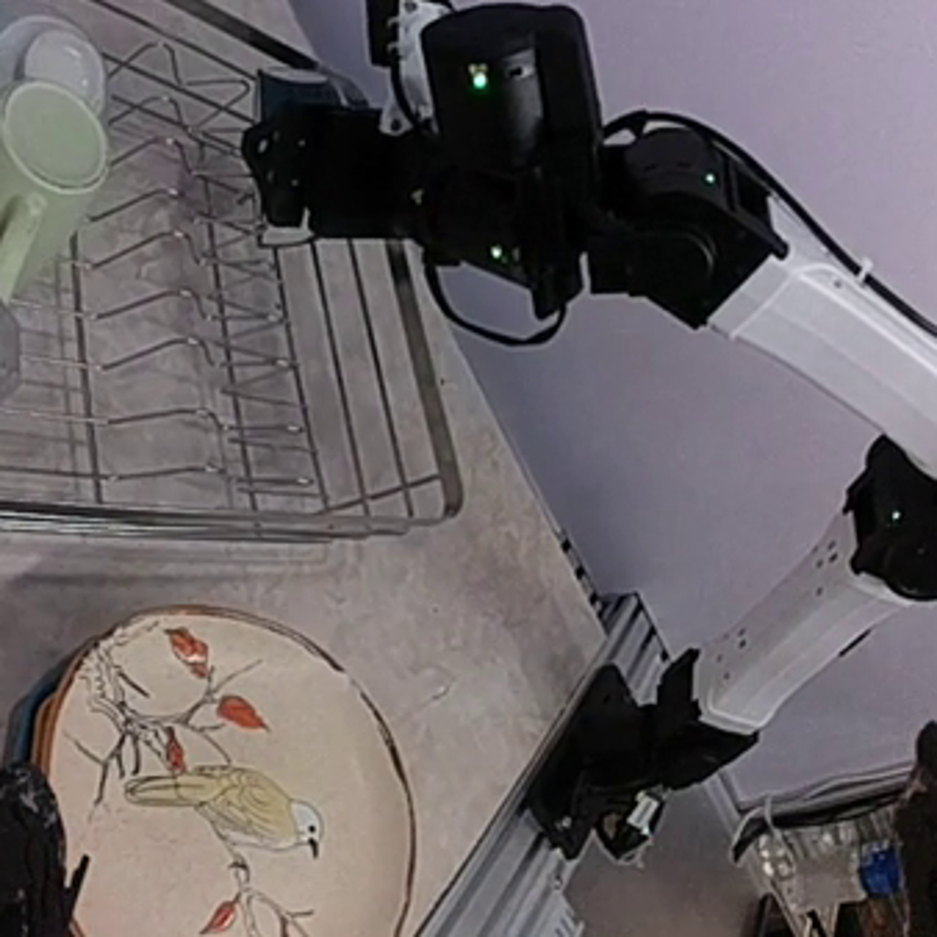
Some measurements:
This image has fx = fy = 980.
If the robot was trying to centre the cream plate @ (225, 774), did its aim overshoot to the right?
yes
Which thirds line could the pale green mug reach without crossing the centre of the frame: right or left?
left
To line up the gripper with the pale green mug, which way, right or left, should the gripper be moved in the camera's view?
left
